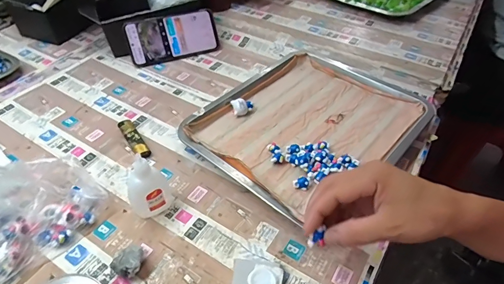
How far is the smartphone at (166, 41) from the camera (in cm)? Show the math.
Edge pixels: (129, 46), (216, 27)
Physical span across the view ≈ 16.6 cm
Apparent span = √((216 - 129)² + (46 - 27)²) = 89 px
Focal length ≈ 350 px
Distance from the camera = focal length · physical span / apparent span = 350 · 16.6 / 89 = 65.3 cm
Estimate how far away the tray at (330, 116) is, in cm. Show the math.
Edge pixels: (177, 134), (434, 115)
Physical span across the view ≈ 38.6 cm
Apparent span = √((434 - 177)² + (134 - 115)²) = 258 px
Distance from the camera = focal length · physical span / apparent span = 350 · 38.6 / 258 = 52.4 cm
